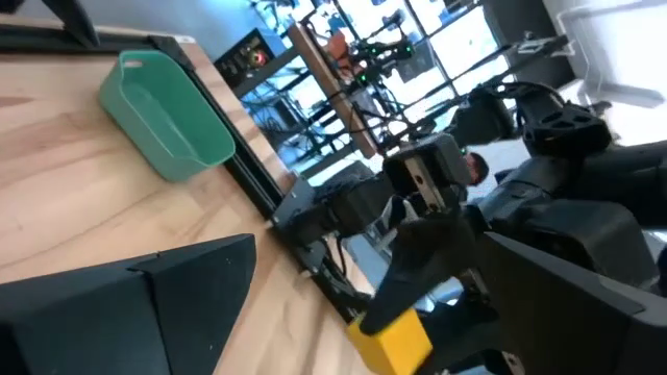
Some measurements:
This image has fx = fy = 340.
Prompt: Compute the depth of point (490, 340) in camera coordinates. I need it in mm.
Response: Approx. 197 millimetres.

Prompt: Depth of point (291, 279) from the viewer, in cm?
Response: Approx. 53.4 centimetres.

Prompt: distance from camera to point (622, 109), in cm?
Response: Approx. 364.6 centimetres.

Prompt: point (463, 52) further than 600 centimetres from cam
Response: No.

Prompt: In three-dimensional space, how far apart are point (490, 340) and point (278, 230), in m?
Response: Approx. 0.392 metres.

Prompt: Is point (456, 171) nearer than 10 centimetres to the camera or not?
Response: No.

